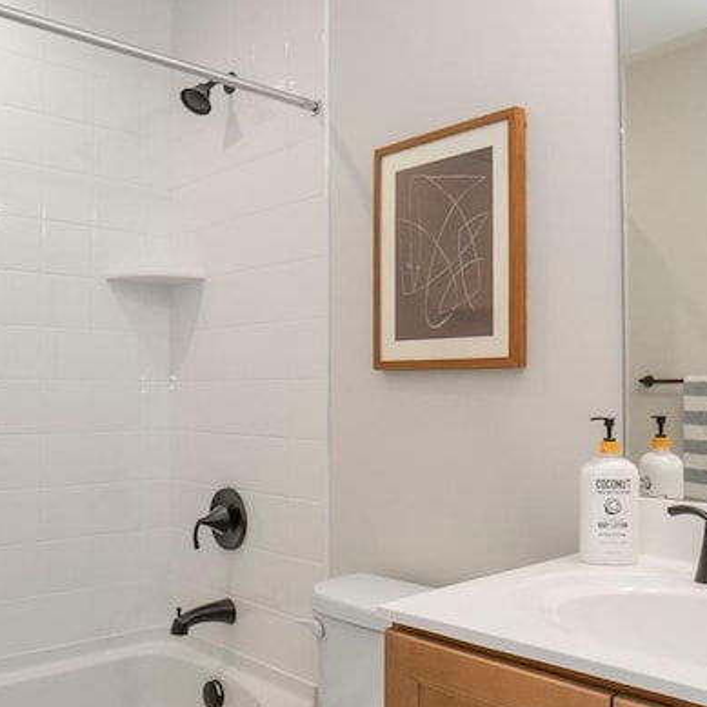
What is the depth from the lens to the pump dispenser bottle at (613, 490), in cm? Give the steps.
Edge pixels: (609, 416), (609, 565)
Actual size parallel to the image plane ≈ 24.6 cm
Size in pixels = 565 - 416 = 149 px
Focal length ≈ 830 px
Depth = focal length · actual size / size in pixels = 830 · 24.6 / 149 = 137.0 cm
